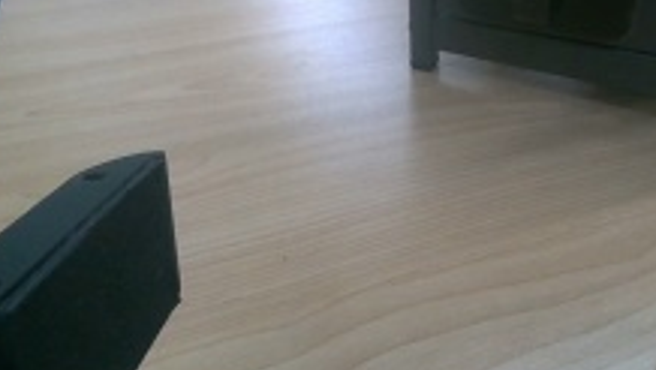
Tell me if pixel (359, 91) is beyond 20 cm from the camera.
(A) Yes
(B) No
(A) Yes
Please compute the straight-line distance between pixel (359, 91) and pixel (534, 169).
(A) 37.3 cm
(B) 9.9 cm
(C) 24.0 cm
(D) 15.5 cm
(B) 9.9 cm
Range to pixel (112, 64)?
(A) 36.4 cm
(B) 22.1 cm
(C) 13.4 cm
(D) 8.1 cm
(A) 36.4 cm
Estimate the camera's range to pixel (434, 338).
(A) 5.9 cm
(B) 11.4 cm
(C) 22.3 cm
(C) 22.3 cm
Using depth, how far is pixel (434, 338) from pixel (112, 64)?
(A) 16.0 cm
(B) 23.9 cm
(B) 23.9 cm
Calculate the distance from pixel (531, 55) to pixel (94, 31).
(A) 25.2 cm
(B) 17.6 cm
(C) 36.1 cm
(A) 25.2 cm
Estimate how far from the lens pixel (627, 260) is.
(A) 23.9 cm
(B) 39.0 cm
(A) 23.9 cm
